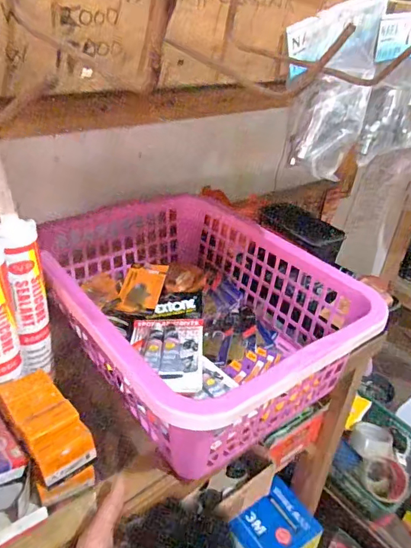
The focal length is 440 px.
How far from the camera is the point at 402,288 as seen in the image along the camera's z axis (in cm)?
169.0

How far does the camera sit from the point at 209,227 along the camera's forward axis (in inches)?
29.38

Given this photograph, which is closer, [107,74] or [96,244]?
[107,74]

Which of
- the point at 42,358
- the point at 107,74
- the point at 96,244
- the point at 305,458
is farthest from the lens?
the point at 305,458

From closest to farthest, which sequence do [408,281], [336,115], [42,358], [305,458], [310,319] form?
[336,115]
[42,358]
[310,319]
[305,458]
[408,281]

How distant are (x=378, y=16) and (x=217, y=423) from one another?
1.433ft

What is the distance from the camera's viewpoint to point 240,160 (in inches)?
37.07

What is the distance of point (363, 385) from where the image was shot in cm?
121.0

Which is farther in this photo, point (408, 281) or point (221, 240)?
point (408, 281)

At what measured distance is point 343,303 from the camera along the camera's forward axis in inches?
22.32

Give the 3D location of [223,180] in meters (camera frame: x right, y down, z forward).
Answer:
(0.039, -0.202, 0.949)

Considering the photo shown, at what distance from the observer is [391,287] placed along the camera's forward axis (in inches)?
66.94

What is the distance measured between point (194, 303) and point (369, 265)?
1175 mm

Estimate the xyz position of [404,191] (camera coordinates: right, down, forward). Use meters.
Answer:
(0.671, -0.277, 1.479)

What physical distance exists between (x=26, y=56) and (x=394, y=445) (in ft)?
3.480

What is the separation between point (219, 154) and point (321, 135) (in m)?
0.462

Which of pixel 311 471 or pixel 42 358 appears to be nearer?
pixel 42 358

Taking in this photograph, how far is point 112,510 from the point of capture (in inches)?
15.46

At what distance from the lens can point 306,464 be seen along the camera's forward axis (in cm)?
87.4

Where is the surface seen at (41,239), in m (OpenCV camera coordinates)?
(-0.234, -0.050, 0.628)

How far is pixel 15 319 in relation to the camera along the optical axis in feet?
1.523

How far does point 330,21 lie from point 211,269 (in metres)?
0.424

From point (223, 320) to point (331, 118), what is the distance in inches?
12.97
